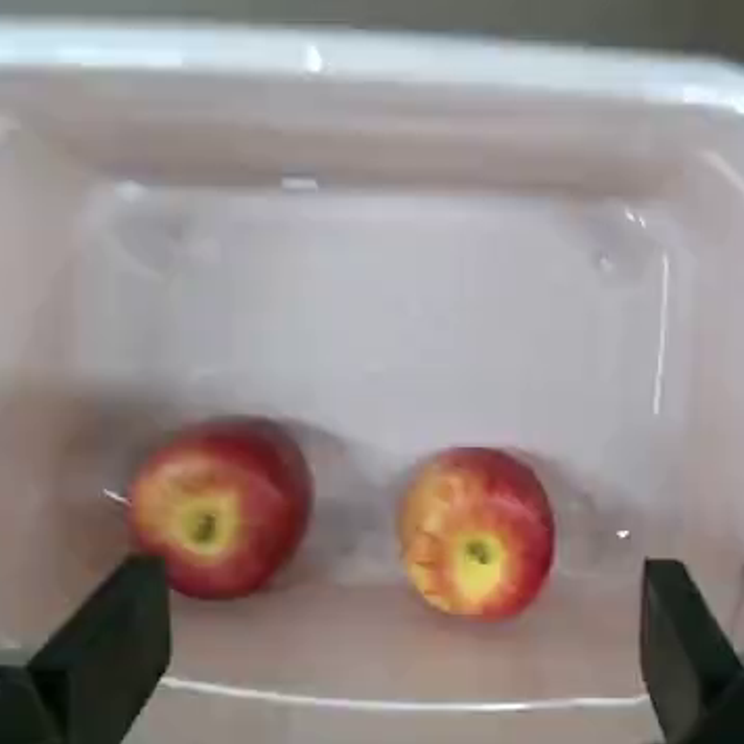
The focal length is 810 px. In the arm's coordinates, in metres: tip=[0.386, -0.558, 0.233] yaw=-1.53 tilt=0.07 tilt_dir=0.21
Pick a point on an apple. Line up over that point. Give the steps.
Apple: pixel (475, 517)
Going straight down, the gripper lands at: (449, 387)
Offset right in the picture ≈ 0.012 m
Offset up in the picture ≈ -0.043 m
Picture right, in the arm's axes = (cos(yaw), sin(yaw)) = (cos(-1.53), sin(-1.53)) = (0.041, -0.999)
Picture up, in the arm's axes = (-sin(yaw), cos(yaw)) = (0.999, 0.041)
Move = offset right × picture right + offset up × picture up = 0.012 × (0.041, -0.999) + (-0.043) × (0.999, 0.041) = (-0.042, -0.014) m
Target = tip + move = (0.386, -0.558) + (-0.042, -0.014) = (0.344, -0.572) m
Distance to move = √((-0.042)² + (-0.014)²) = 0.044 m
Lined up to begin with (within 0.02 m)? 0.044 ≥ 0.02, so no
